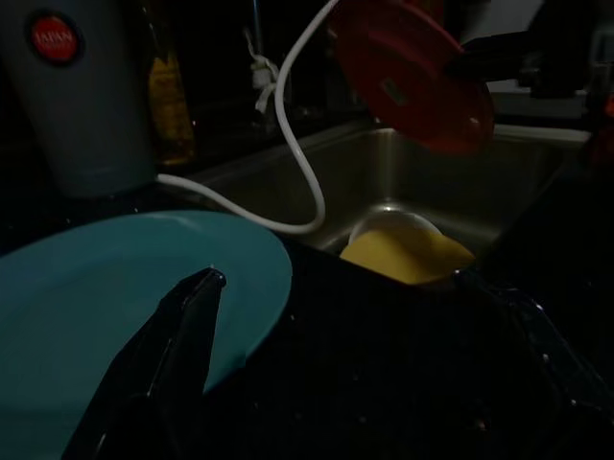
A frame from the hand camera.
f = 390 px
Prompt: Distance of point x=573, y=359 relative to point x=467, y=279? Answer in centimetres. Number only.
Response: 3.3

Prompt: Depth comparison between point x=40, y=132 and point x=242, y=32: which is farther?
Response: point x=242, y=32

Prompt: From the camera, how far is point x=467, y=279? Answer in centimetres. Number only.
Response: 10.0

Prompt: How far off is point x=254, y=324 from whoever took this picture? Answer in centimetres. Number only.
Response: 19.5

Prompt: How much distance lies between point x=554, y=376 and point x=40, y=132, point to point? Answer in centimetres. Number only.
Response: 48.4

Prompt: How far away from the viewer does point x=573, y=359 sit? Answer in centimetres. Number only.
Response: 6.9

